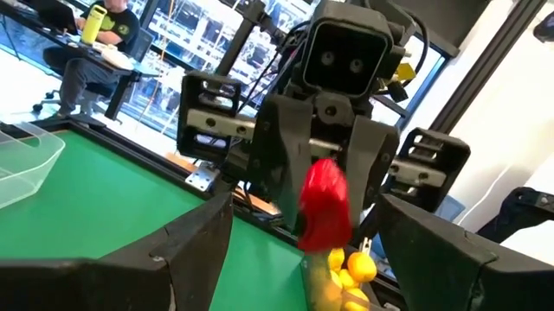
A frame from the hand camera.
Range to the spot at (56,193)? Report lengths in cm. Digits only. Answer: 42.2
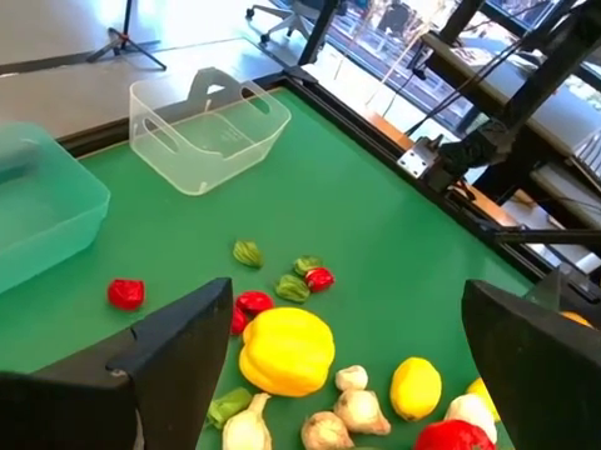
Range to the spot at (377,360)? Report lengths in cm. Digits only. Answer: 47.0
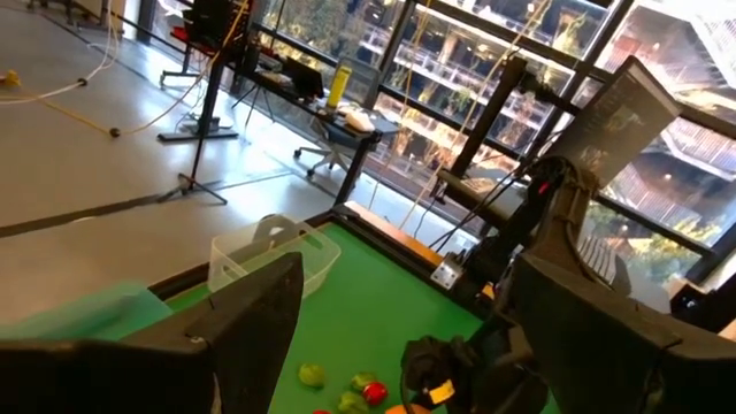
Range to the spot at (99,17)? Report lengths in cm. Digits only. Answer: 407.2
